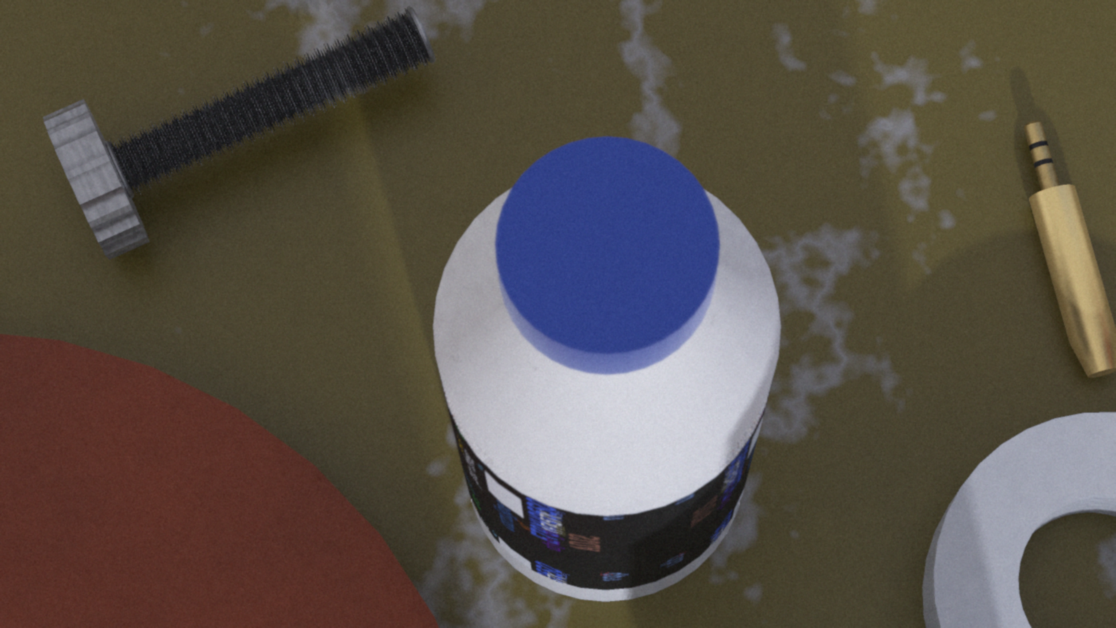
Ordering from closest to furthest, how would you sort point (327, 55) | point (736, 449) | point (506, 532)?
point (736, 449)
point (506, 532)
point (327, 55)

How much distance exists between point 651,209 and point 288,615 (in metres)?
0.162

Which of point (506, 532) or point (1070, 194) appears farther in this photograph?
point (1070, 194)

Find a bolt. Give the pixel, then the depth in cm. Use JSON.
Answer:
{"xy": [219, 124], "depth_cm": 54.9}

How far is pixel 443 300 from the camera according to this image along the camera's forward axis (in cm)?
44.3

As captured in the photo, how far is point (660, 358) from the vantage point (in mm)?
406

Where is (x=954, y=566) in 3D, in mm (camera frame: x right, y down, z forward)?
(70, 44, 527)

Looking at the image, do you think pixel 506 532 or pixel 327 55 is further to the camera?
pixel 327 55

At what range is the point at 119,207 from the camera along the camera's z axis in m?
0.539

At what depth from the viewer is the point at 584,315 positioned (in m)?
0.396

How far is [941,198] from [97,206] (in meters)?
0.157

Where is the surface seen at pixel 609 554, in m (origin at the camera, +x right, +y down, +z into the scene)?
(0.008, 0.039, 0.491)

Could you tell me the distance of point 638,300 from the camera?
1.301ft

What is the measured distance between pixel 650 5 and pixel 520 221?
0.180 meters

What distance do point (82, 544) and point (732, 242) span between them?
0.163 m

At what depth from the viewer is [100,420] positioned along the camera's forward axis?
0.539 m

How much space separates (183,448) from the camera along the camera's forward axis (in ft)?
1.761

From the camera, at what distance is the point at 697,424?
16.94 inches
